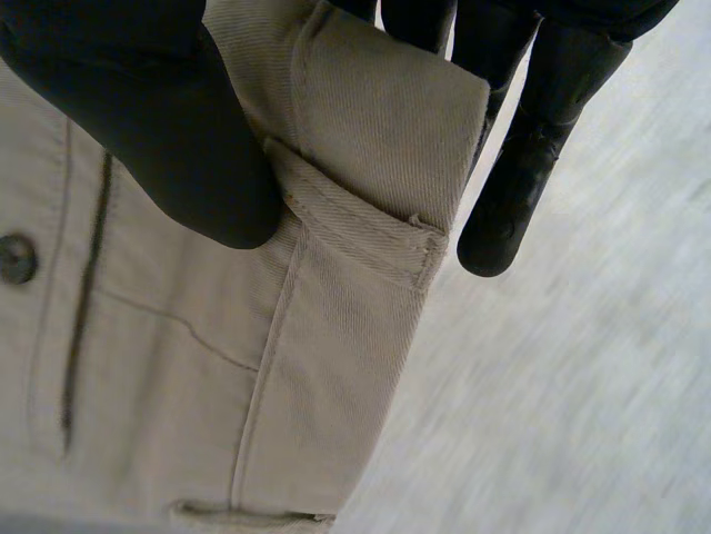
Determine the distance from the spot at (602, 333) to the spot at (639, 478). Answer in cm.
16.1 centimeters

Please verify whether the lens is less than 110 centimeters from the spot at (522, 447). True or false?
True

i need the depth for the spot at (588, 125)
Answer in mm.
616 millimeters

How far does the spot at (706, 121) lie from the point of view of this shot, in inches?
24.6 inches

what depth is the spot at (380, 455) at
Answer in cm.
48.0 centimeters

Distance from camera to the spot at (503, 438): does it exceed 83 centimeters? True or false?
False

